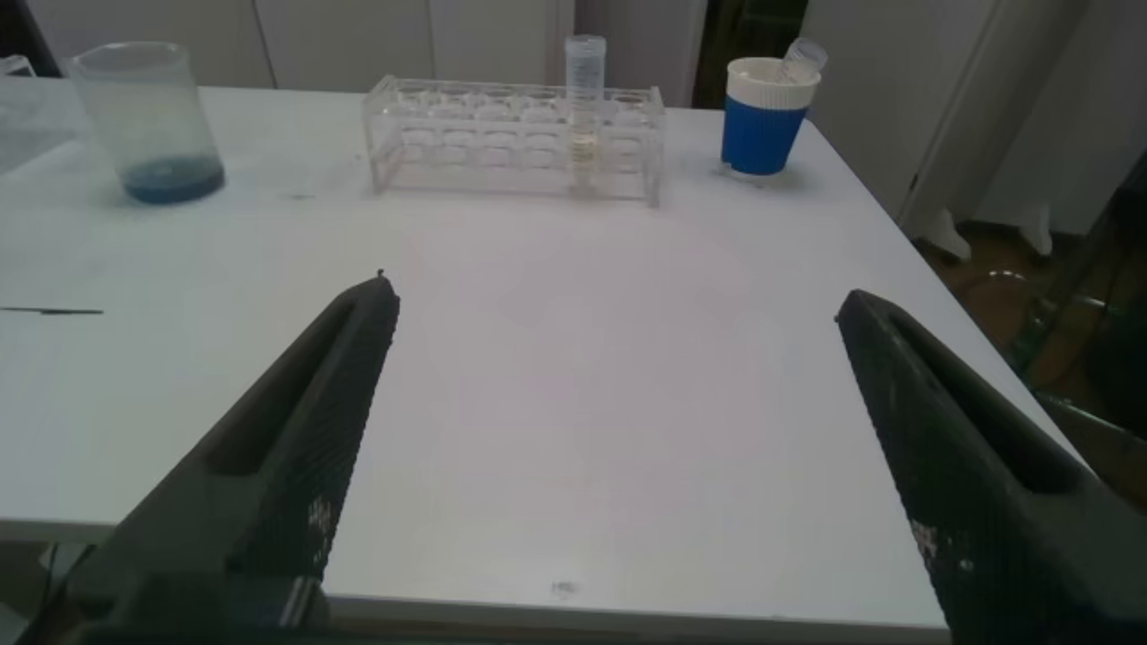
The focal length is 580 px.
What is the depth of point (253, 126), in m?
0.588
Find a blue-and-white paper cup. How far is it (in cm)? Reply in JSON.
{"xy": [766, 104], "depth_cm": 47.8}
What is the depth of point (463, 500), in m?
0.263
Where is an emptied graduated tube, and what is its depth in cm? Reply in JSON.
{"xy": [583, 45], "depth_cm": 42.8}
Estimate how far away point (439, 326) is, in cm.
35.6
